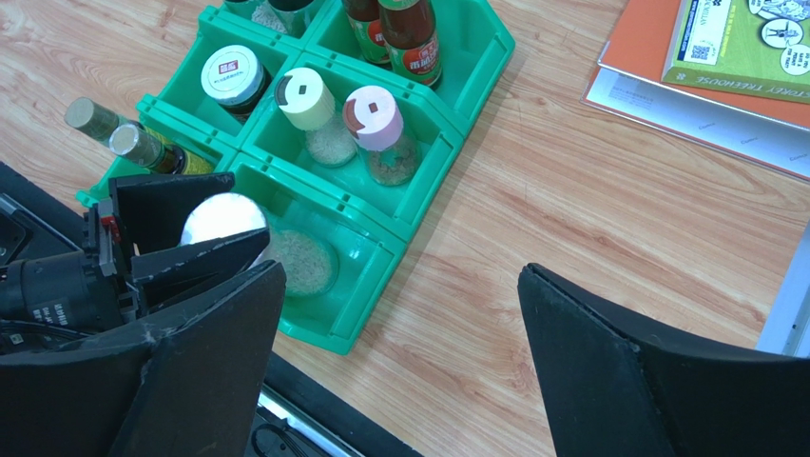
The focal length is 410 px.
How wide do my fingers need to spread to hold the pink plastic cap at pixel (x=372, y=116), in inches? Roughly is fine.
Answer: 2 in
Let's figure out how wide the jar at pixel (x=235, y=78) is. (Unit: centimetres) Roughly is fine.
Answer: 7 cm
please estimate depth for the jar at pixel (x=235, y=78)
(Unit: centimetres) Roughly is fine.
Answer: 40 cm
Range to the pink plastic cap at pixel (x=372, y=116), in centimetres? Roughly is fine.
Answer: 35 cm
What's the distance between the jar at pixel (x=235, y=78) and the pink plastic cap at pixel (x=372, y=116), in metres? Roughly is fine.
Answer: 0.15 m
